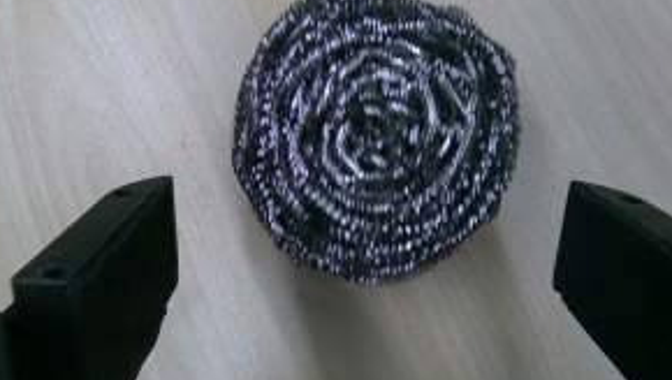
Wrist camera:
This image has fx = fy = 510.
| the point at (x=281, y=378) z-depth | 0.133 m. |
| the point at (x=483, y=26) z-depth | 0.129 m. |
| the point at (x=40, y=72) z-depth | 0.135 m. |
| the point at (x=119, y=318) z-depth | 0.071 m. |
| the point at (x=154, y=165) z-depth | 0.134 m. |
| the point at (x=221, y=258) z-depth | 0.133 m. |
